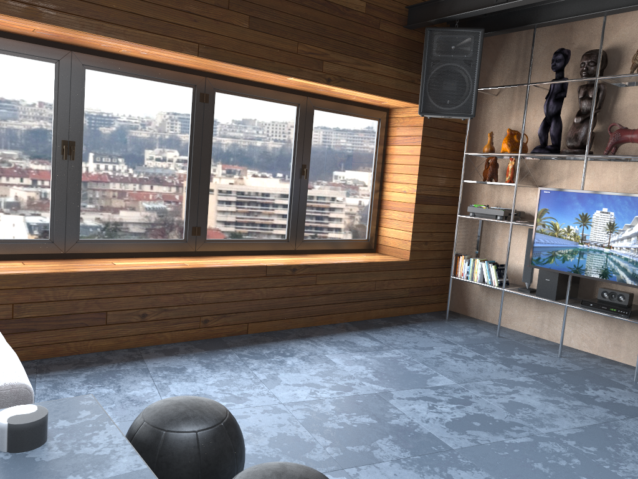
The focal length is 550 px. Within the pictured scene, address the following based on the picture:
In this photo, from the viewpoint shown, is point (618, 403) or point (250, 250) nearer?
point (618, 403)

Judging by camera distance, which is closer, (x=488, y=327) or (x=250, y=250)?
(x=250, y=250)

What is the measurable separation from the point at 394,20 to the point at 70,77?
2.61 meters

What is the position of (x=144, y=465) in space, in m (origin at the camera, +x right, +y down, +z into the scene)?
(-0.46, 0.60, 1.47)

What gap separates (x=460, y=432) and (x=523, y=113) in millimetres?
3222

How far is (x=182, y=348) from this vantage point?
3751 millimetres

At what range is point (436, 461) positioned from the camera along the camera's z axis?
2498 mm

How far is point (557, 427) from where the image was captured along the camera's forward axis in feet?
9.78

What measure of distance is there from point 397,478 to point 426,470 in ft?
0.53

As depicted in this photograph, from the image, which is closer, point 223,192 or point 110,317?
point 110,317

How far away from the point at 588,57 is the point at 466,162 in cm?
150

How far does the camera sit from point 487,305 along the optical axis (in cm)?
528

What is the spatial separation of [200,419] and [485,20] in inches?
170

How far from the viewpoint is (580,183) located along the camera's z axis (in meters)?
4.56

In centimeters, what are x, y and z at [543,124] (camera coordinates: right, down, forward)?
(186, -94, 457)

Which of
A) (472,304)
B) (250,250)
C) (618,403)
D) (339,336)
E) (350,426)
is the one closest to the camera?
(350,426)

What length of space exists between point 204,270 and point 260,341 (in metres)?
0.67

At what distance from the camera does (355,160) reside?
17.2ft

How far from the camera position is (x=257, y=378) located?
10.9 feet

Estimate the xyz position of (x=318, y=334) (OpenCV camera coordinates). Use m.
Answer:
(-0.01, 0.76, 4.37)

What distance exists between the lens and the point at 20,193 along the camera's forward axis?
3.58 m

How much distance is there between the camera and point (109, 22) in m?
3.33

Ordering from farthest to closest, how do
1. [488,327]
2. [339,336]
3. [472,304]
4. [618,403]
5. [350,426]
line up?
[472,304]
[488,327]
[339,336]
[618,403]
[350,426]
